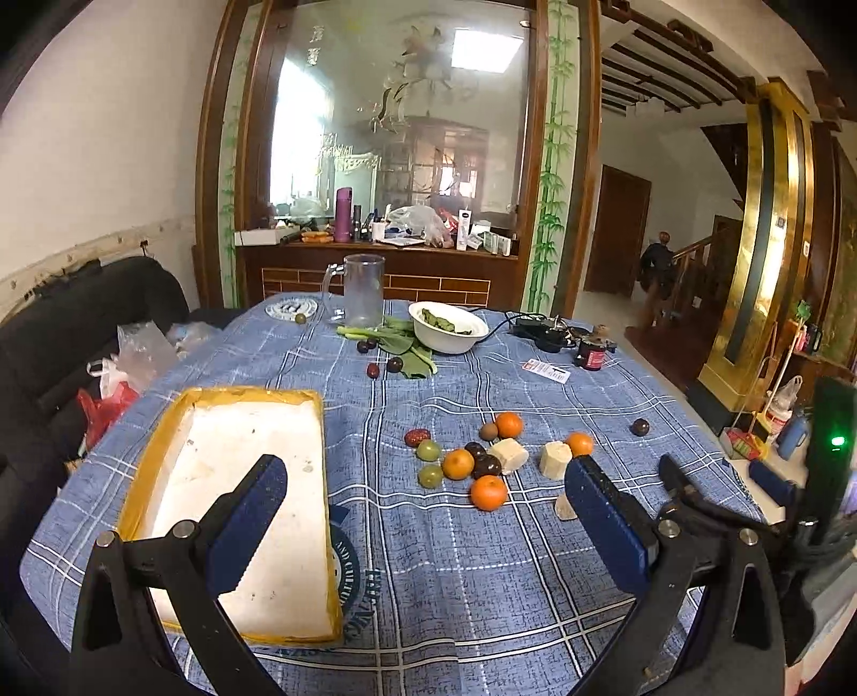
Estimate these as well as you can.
breadth of the orange @ <489, 491>	3.6cm
true distance the white bowl @ <444, 341> to the orange @ <489, 491>	31.5cm
greater camera distance (the white bowl, the dark wooden sideboard)	the dark wooden sideboard
more distant of the blue plaid cloth / the yellow-rimmed tray	the yellow-rimmed tray
